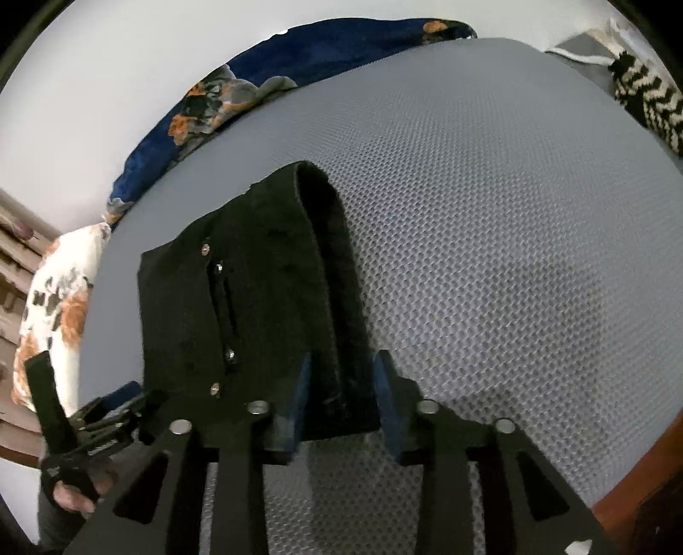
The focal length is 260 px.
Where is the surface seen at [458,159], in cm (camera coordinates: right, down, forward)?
(10.3, -11.3, 19.2)

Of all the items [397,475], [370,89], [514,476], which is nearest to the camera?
[514,476]

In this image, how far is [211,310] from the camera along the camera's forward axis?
17.7cm

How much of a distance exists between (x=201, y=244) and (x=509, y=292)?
23.4cm

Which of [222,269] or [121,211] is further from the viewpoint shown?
[121,211]

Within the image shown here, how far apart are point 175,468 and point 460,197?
0.730 feet

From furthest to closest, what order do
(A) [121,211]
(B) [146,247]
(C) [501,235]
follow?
(A) [121,211]
(B) [146,247]
(C) [501,235]

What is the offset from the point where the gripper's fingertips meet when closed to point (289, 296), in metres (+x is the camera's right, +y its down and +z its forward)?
(-0.030, -0.033, 0.018)

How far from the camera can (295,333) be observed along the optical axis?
5.57 inches

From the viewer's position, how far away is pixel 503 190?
165mm

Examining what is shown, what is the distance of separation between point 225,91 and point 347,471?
1.929ft

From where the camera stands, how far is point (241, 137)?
1.228 ft

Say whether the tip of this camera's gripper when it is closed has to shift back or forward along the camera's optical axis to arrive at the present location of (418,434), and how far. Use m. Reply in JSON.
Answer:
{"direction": "back", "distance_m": 0.061}

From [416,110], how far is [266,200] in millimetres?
212

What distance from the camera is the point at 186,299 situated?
19.6 cm

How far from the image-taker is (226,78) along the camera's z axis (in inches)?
13.64

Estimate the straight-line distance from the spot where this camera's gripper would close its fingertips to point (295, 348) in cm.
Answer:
2.7

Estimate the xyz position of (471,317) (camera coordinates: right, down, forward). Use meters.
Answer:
(0.080, 0.016, 0.146)

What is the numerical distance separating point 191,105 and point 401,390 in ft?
1.97

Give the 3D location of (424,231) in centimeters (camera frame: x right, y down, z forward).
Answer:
(6.1, -4.3, 18.0)

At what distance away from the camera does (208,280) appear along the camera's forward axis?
185 mm

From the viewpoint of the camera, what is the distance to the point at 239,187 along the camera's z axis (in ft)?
0.99

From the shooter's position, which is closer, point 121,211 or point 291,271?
point 291,271

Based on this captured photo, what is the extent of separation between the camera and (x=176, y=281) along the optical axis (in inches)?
8.26

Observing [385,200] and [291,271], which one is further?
[385,200]

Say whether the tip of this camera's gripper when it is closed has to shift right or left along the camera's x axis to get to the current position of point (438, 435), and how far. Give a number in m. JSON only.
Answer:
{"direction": "right", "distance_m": 0.027}

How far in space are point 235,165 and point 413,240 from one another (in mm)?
295
